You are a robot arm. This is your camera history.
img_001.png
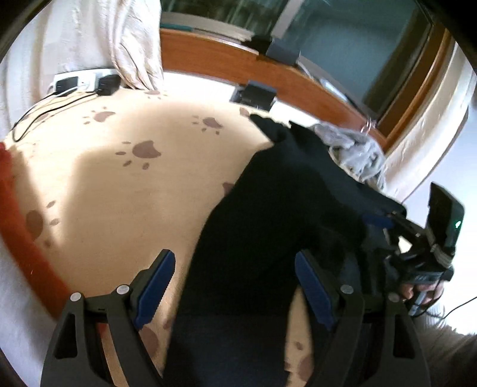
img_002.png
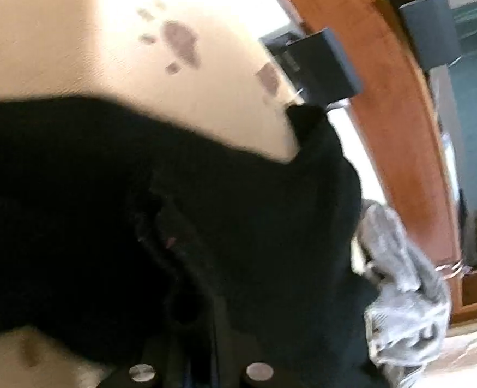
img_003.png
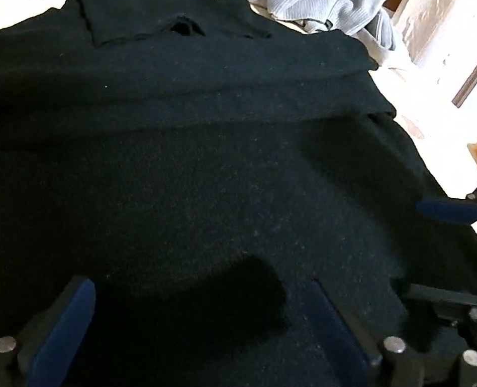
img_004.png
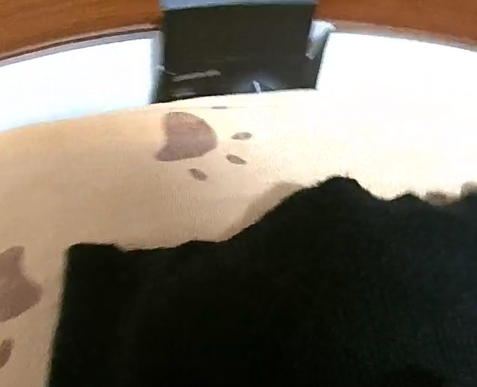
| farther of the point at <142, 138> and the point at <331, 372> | the point at <142, 138> |
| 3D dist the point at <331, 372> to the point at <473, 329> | 55 mm |
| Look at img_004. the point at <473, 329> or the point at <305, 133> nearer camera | the point at <473, 329> |
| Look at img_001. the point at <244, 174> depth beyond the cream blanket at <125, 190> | 68 mm |
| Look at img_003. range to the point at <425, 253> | 180 mm |
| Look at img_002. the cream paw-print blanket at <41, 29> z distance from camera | 128 mm |
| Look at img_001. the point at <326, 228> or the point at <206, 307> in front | the point at <206, 307> |
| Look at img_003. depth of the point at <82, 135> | 142 mm |
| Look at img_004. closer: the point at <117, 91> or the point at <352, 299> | the point at <352, 299> |
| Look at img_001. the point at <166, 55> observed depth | 307 mm |
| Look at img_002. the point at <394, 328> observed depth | 423 mm |
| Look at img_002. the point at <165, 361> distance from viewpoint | 82 mm |
